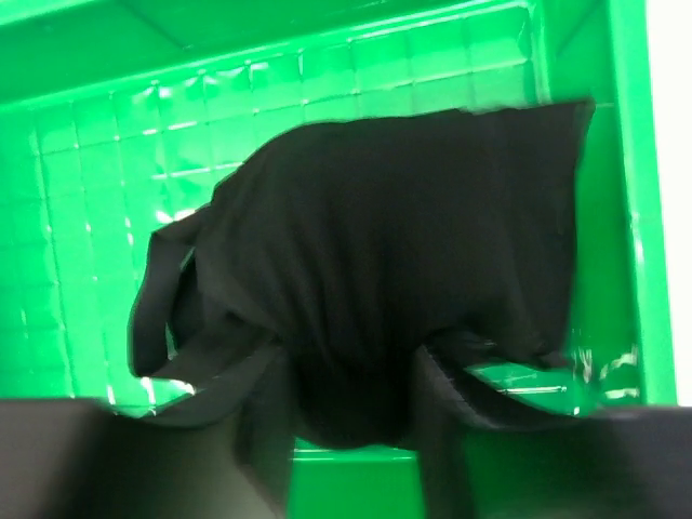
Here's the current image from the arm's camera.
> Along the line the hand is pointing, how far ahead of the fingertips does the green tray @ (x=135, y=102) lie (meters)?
roughly 0.136 m
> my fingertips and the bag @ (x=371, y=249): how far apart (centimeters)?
roughly 3.0 cm
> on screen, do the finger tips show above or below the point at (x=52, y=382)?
above
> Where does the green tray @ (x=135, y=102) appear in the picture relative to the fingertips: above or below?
above
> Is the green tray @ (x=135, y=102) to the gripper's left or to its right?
left
